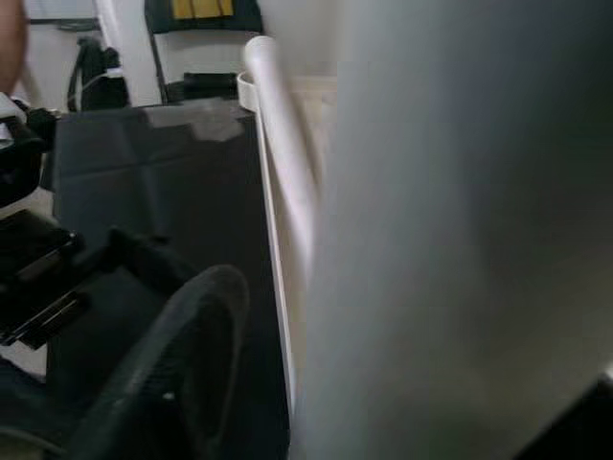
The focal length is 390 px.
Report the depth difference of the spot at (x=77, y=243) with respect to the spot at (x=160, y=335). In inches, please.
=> 5.4 inches
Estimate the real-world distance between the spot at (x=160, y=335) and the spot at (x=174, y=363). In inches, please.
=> 0.2 inches
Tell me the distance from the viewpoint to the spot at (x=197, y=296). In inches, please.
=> 3.0 inches
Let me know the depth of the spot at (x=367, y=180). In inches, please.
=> 2.7 inches
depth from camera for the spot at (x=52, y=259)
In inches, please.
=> 7.4 inches
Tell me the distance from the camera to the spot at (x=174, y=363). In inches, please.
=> 2.5 inches
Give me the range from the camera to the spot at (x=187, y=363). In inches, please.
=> 2.6 inches
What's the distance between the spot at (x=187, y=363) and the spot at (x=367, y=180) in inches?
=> 1.7 inches
